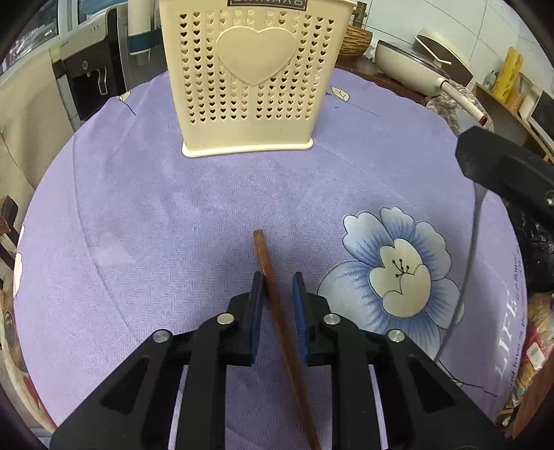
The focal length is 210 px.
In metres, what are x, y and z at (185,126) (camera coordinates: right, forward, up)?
(-0.079, 0.159, 0.084)

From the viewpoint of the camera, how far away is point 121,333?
0.095 meters

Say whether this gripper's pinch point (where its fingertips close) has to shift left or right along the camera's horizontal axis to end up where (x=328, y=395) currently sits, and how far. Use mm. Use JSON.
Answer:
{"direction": "right", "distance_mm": 30}

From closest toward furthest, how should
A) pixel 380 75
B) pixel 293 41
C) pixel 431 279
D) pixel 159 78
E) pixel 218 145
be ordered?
pixel 293 41, pixel 431 279, pixel 218 145, pixel 159 78, pixel 380 75

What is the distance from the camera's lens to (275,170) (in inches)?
7.29

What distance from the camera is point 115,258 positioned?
12.2 cm

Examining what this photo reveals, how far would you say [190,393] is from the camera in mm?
41

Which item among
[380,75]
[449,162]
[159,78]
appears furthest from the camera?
[380,75]

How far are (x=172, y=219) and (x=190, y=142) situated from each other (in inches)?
3.02

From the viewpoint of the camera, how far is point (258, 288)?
0.337ft

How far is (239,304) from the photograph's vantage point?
0.299 feet

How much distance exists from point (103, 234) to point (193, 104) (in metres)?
0.128

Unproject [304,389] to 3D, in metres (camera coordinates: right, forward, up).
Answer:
(0.016, 0.094, -0.096)

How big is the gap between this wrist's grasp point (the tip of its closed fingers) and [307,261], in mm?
25

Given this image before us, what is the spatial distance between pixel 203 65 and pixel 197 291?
155 millimetres

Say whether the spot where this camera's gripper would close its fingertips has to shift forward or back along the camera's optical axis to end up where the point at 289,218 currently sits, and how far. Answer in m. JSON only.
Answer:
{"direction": "forward", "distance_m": 0.027}

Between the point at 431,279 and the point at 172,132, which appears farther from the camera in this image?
the point at 172,132

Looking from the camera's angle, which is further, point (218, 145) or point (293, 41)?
point (218, 145)

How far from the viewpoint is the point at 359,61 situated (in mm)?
597

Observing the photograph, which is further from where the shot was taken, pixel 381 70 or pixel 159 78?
pixel 381 70

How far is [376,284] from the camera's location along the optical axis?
5.32 inches

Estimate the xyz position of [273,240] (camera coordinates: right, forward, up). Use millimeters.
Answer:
(-3, 146, -12)

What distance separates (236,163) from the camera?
0.605 feet

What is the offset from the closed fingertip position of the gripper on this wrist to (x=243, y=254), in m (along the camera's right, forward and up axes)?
(-0.021, 0.008, 0.014)

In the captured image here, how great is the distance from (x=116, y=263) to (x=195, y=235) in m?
0.066

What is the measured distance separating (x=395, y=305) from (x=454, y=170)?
0.828 feet

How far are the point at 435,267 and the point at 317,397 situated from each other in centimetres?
14.2
